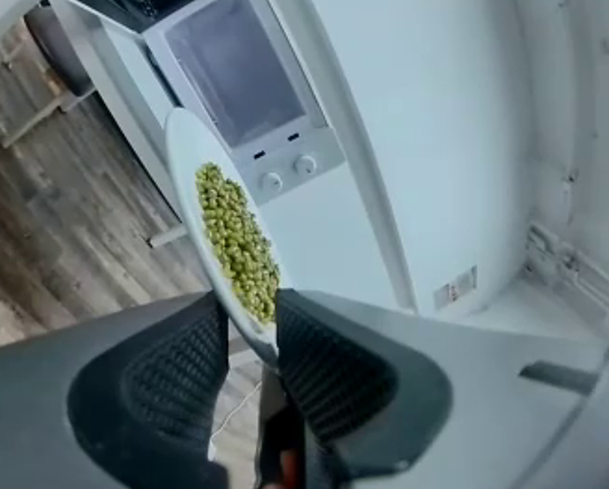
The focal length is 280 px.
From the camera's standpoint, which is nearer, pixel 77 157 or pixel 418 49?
pixel 77 157

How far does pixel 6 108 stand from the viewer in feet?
2.032

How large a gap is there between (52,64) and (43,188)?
1.683 ft

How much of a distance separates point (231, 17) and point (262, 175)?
31.1 cm

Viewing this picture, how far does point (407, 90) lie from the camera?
1.606 m

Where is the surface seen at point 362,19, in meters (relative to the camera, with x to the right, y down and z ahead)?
(0.399, -1.231, 1.279)

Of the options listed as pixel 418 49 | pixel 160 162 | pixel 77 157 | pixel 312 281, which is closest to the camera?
pixel 160 162

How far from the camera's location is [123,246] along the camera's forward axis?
3.992ft

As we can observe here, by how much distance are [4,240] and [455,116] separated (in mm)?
2523

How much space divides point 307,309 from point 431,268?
285.1 cm

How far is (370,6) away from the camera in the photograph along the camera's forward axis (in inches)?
48.86

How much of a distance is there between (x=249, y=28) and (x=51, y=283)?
39.76 inches

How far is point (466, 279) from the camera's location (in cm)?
298.2

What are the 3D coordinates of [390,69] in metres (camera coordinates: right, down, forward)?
(0.575, -1.018, 1.501)

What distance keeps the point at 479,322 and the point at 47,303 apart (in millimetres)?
3908

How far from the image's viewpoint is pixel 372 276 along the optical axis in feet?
8.843

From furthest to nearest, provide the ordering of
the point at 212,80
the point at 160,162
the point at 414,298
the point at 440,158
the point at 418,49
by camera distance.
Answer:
1. the point at 414,298
2. the point at 440,158
3. the point at 418,49
4. the point at 212,80
5. the point at 160,162

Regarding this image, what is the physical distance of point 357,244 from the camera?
2.415 m

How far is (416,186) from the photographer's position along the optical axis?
207.0 cm

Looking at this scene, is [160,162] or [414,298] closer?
[160,162]

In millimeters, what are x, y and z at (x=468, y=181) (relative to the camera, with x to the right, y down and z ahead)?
(1350, -440, 2188)

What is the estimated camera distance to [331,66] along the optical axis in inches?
58.15

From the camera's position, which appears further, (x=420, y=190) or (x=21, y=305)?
(x=420, y=190)
